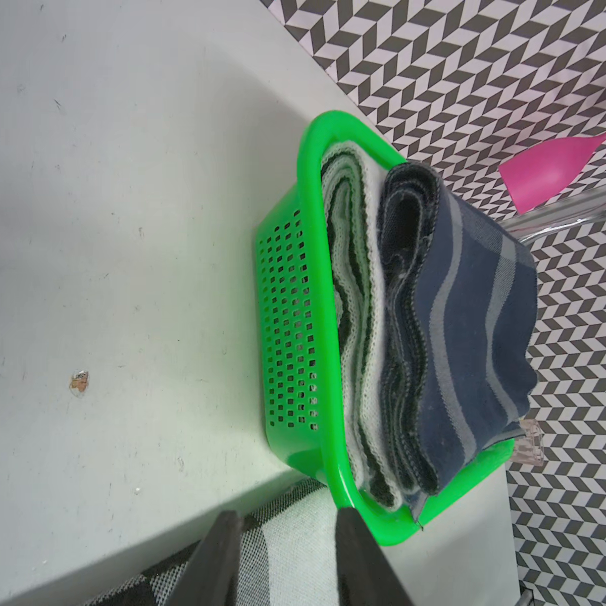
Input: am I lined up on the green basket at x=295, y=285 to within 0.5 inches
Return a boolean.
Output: false
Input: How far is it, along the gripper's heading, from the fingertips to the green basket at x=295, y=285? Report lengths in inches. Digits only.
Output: 5.7
